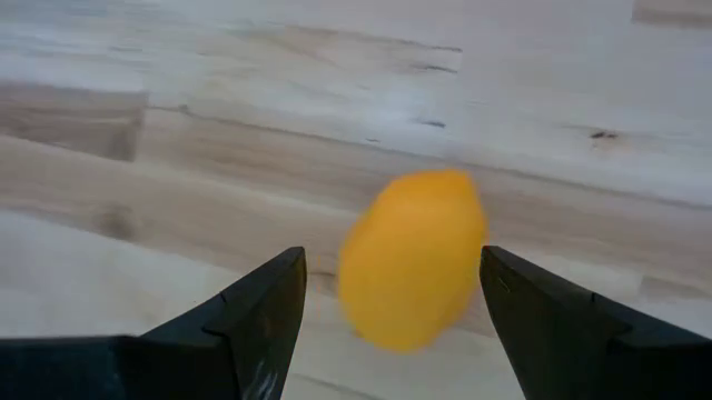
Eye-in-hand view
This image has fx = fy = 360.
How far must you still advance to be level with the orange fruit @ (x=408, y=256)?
0.7 inches.
